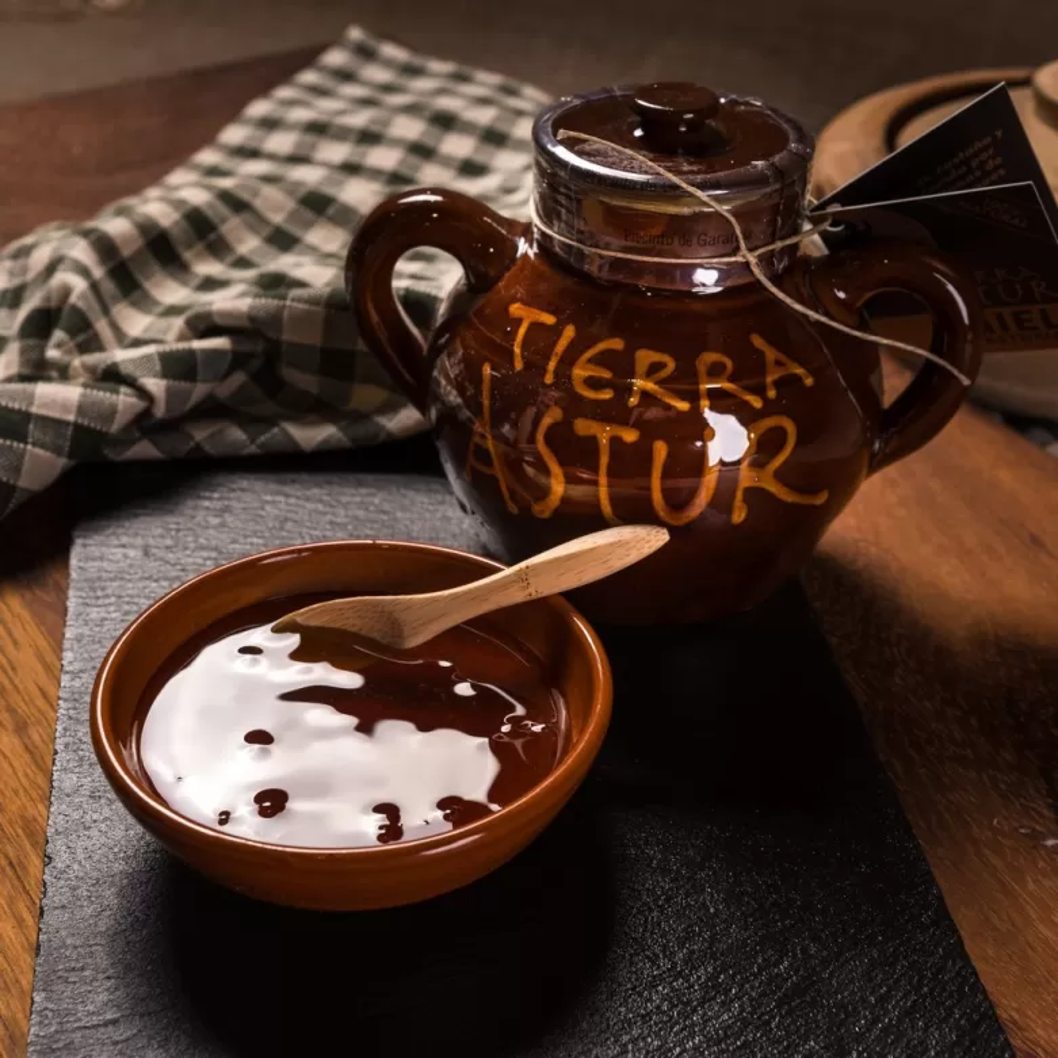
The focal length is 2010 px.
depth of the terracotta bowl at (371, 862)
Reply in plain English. 40.0 cm, roughly.
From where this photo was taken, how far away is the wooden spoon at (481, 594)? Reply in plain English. Roughly 46.0 cm from the viewpoint.
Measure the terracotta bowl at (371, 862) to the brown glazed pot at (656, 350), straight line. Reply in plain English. Around 14.3 cm.
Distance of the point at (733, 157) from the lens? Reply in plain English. Looks like 46.6 cm.
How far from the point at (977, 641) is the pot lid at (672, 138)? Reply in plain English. Roughly 15.9 cm.
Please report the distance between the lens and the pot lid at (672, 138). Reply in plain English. Maybe 47.0 cm.
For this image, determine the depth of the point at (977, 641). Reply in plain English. 52.8 cm, roughly.
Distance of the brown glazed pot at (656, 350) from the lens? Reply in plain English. It's 47.0 cm away.
